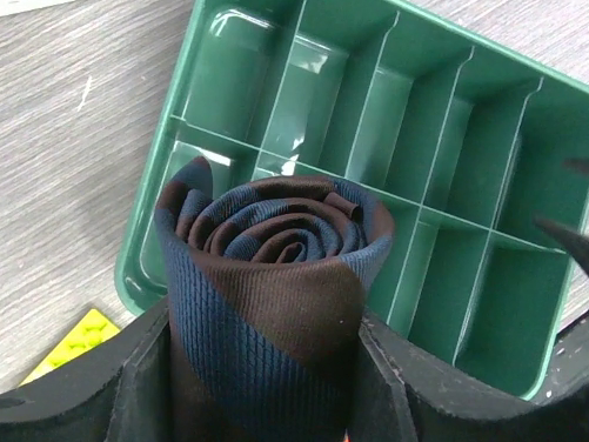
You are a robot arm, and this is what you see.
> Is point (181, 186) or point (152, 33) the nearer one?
point (181, 186)
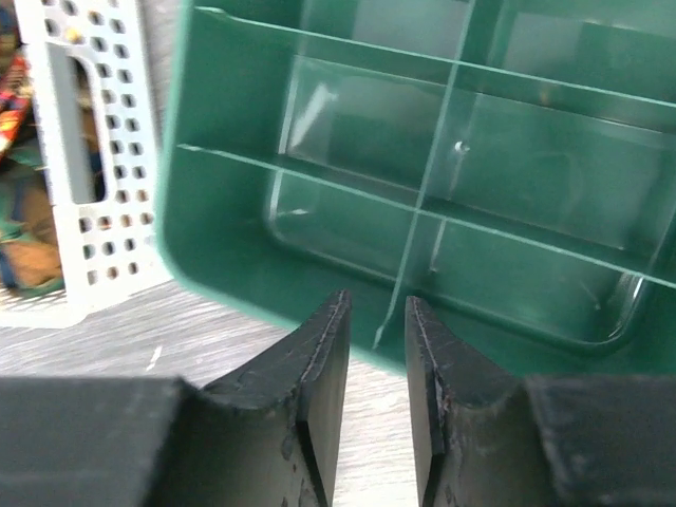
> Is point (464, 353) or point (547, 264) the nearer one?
point (464, 353)
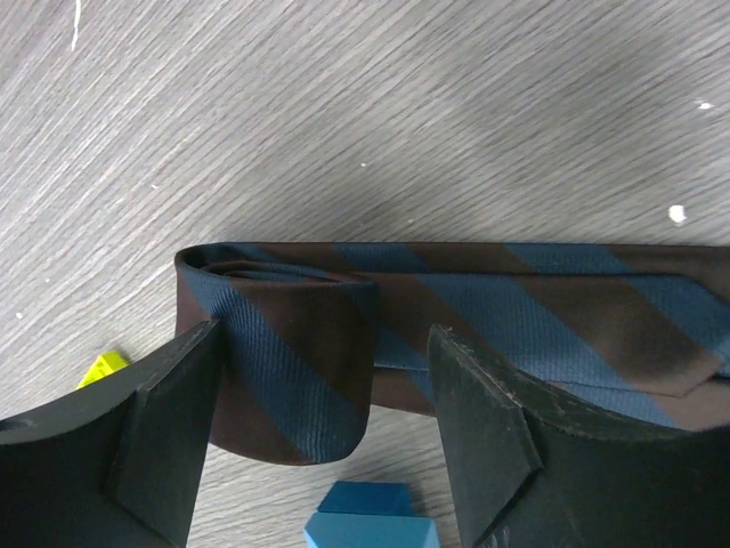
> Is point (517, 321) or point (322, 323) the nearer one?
point (322, 323)
